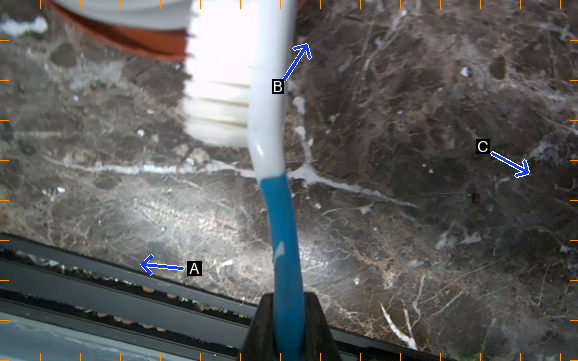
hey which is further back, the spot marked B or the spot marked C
That would be the spot marked C.
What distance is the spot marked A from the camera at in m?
Around 0.159 m.
